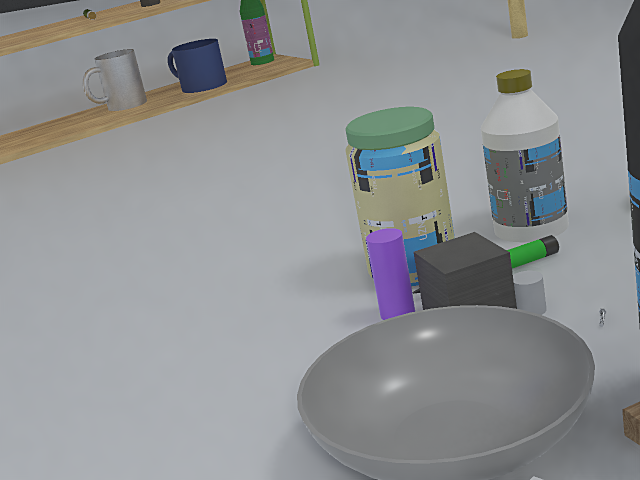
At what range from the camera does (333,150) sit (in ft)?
4.136

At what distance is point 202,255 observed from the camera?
3.291 ft

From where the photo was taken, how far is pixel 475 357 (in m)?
0.676

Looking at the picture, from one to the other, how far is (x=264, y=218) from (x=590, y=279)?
400 millimetres

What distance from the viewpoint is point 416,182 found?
802mm

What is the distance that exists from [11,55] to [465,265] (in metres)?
2.221

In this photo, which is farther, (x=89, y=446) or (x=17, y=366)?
(x=17, y=366)

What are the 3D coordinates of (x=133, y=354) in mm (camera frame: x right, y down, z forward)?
(-157, 96, 821)

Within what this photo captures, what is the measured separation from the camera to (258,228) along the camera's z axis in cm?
104.6

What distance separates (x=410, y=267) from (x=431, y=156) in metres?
0.096

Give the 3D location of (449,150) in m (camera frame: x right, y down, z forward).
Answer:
(0.155, -0.107, 1.170)

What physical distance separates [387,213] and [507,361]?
19.6cm

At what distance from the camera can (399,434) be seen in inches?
24.84

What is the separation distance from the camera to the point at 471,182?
105.3 cm

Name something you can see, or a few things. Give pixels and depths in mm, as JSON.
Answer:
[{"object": "block", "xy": [465, 273], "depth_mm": 727}]

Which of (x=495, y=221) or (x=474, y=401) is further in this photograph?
(x=495, y=221)

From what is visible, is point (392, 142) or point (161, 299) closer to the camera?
point (392, 142)

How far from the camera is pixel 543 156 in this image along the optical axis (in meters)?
0.852
